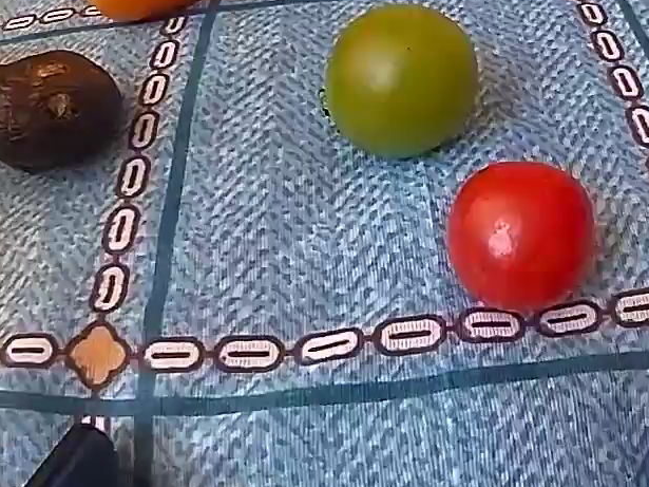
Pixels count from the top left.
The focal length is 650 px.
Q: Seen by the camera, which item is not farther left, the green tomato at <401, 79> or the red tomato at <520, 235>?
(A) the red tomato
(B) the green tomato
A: (A) the red tomato
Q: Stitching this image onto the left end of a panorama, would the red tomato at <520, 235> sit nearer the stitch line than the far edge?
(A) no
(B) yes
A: (B) yes
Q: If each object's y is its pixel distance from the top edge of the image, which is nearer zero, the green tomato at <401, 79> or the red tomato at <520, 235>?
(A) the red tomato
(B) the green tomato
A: (B) the green tomato
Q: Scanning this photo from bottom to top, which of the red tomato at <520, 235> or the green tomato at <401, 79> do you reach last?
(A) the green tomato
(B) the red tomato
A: (A) the green tomato
